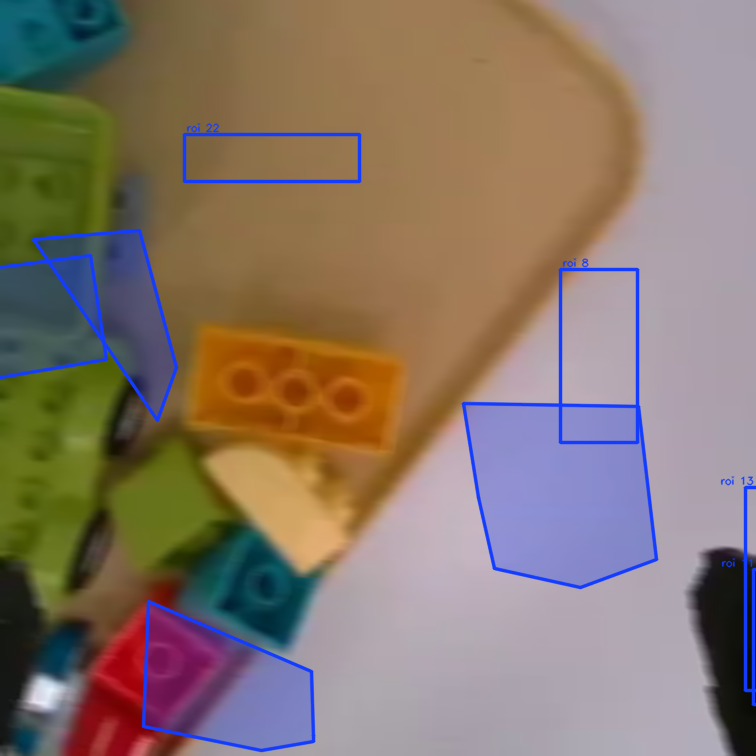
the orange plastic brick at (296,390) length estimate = 6.5 centimetres
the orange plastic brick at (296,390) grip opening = 3.2 centimetres
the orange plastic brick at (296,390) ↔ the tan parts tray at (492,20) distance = 13.7 centimetres
